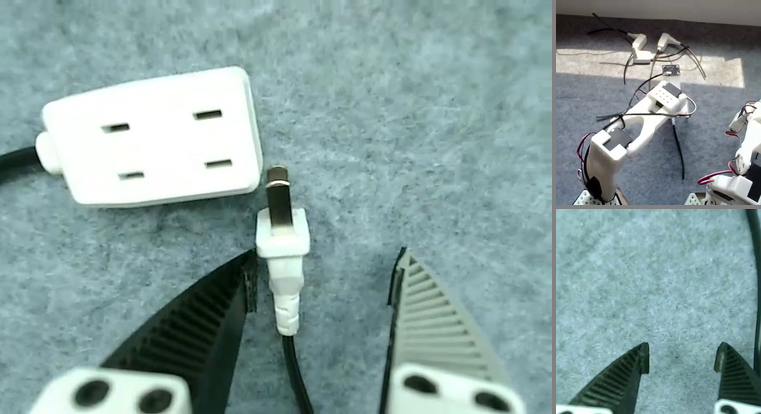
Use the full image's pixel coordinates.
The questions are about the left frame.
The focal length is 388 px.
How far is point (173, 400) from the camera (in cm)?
7.2
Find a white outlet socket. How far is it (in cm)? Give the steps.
Position in the image: (148, 137)
Edges: (139, 80), (157, 203)
Size in pixels = √((157 − 139)² + (203 − 80)²) = 124 px
Actual size ≈ 3.2 cm
Distance = focal length × actual size / size in pixels = 388 × 3.2 / 124 = 10.0 cm
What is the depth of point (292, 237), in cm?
11.2
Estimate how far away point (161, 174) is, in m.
0.103
